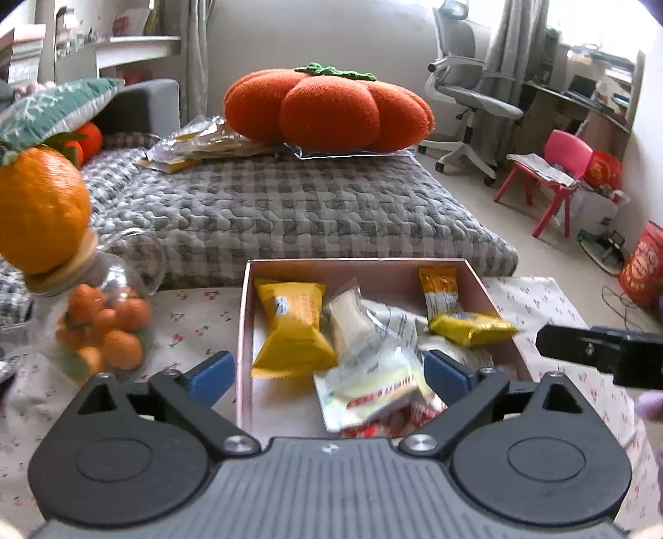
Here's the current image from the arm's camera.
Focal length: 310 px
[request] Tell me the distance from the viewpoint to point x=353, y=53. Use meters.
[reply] 1.604m
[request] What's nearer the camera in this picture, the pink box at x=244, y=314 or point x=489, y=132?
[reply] The pink box at x=244, y=314
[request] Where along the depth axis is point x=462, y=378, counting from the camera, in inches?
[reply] 4.0in
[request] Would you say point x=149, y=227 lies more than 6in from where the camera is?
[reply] Yes
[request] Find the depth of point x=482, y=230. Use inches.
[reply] 15.5in
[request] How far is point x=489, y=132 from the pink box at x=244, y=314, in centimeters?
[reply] 205.5cm
